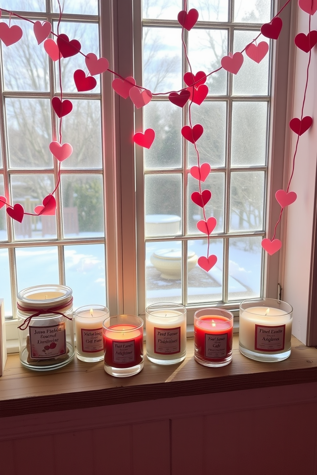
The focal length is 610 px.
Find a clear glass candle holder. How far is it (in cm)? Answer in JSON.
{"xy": [123, 345], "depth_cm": 97.1}
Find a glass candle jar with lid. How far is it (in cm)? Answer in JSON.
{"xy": [45, 327], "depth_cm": 97.6}
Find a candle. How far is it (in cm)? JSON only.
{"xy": [166, 333], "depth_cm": 100.2}
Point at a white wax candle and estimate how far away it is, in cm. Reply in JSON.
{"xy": [265, 329], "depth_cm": 100.7}
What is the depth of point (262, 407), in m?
1.03
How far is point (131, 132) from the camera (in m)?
1.02
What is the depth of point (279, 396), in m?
1.03
